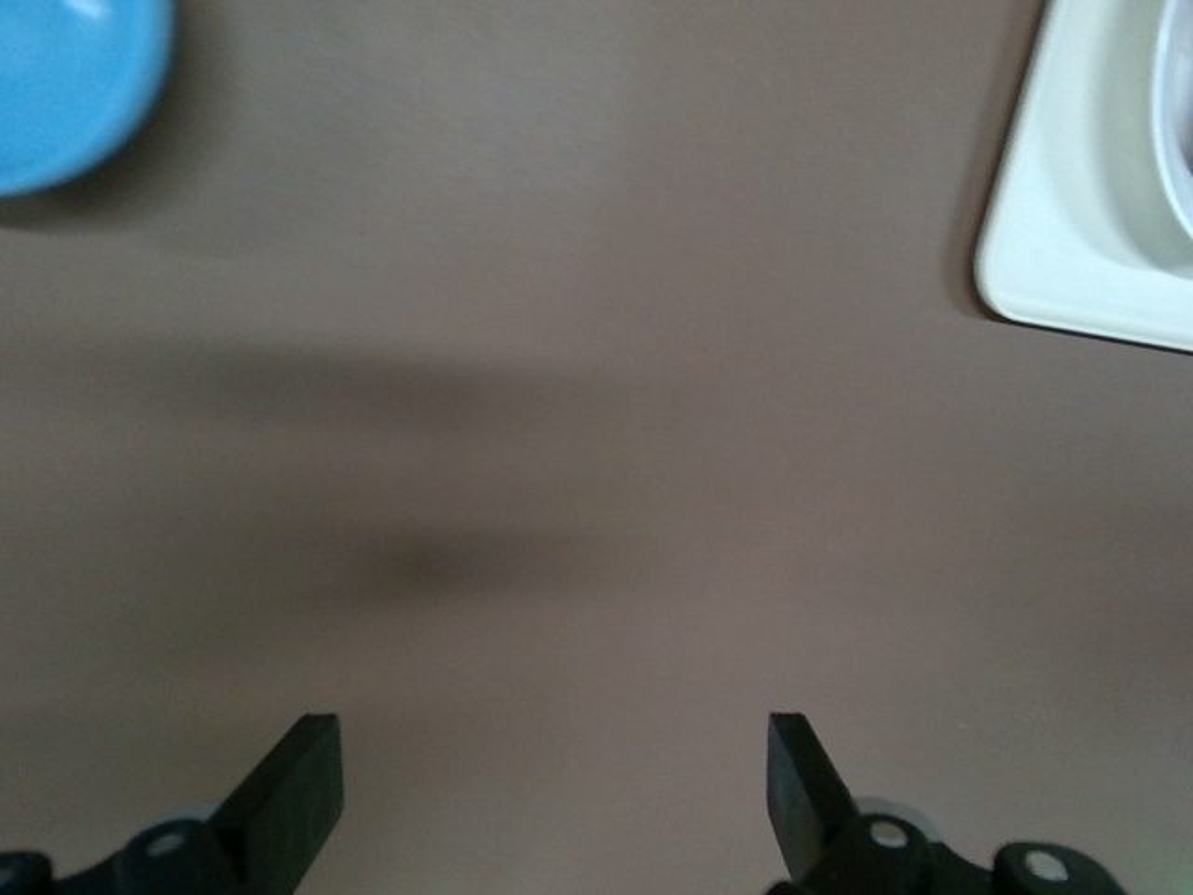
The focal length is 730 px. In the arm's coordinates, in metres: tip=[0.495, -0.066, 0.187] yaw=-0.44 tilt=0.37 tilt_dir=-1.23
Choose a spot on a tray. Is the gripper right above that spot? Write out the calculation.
Tray: pixel (1070, 245)
Going straight down, the gripper lands at: (471, 456)
Gap right in the picture ~ 0.333 m
Gap up in the picture ~ 0.085 m
Picture right, in the arm's axes = (cos(yaw), sin(yaw)) = (cos(-0.44), sin(-0.44)) = (0.905, -0.426)
Picture up, in the arm's axes = (-sin(yaw), cos(yaw)) = (0.426, 0.905)
Move = gap right * picture right + gap up * picture up = 0.333 * (0.905, -0.426) + 0.085 * (0.426, 0.905) = (0.338, -0.065) m
Target = tip + move = (0.495, -0.066) + (0.338, -0.065) = (0.833, -0.131) m
Distance to move = sqrt(0.338**2 + (-0.065)**2) = 0.344 m
Lined up (within 0.02 m)? 0.344 >= 0.02, so no
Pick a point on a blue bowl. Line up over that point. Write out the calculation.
Blue bowl: pixel (66, 94)
Going straight down, the gripper lands at: (471, 456)
Gap right in the picture ~ -0.126 m
Gap up in the picture ~ 0.151 m
Picture right, in the arm's axes = (cos(yaw), sin(yaw)) = (cos(-0.44), sin(-0.44)) = (0.905, -0.426)
Picture up, in the arm's axes = (-sin(yaw), cos(yaw)) = (0.426, 0.905)
Move = gap right * picture right + gap up * picture up = -0.126 * (0.905, -0.426) + 0.151 * (0.426, 0.905) = (-0.050, 0.190) m
Target = tip + move = (0.495, -0.066) + (-0.050, 0.190) = (0.445, 0.124) m
Distance to move = sqrt((-0.050)**2 + 0.190**2) = 0.196 m
Already lined up (within 0.02 m)? 0.196 >= 0.02, so no
